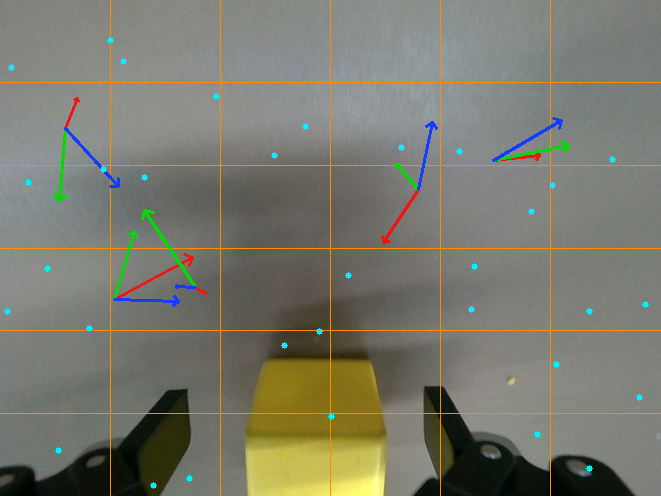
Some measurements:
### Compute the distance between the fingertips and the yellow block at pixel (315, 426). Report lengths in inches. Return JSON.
{"value_in": 0.9}

